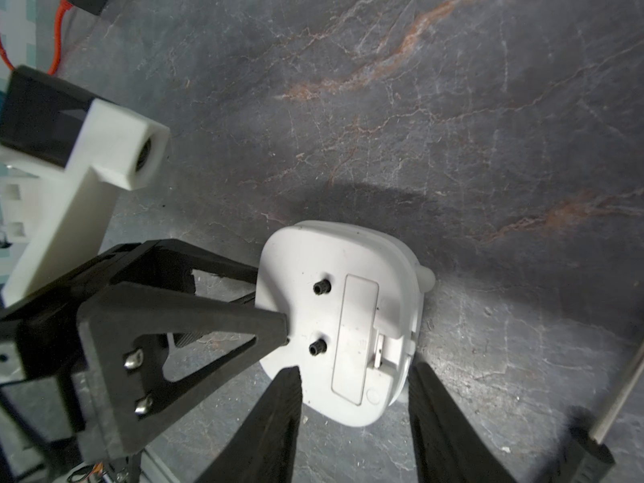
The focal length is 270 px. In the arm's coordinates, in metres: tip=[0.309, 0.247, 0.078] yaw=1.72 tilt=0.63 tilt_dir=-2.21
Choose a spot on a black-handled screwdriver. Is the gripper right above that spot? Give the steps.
Black-handled screwdriver: pixel (587, 460)
Spot straight below the gripper: (388, 350)
Error right in the image ≈ 0.078 m
Error up in the image ≈ -0.035 m
Image right, in the arm's axes = (cos(yaw), sin(yaw)) = (cos(1.72), sin(1.72)) = (-0.149, 0.989)
Image up, in the arm's axes = (-sin(yaw), cos(yaw)) = (-0.989, -0.149)
Move = error right × image right + error up × image up = 0.078 × (-0.149, 0.989) + (-0.035) × (-0.989, -0.149) = (0.023, 0.082) m
Goal = tip + move = (0.309, 0.247) + (0.023, 0.082) = (0.332, 0.329) m
Distance to move = √(0.023² + 0.082²) = 0.085 m
Lined up (within 0.02 m)? 0.085 ≥ 0.02, so no
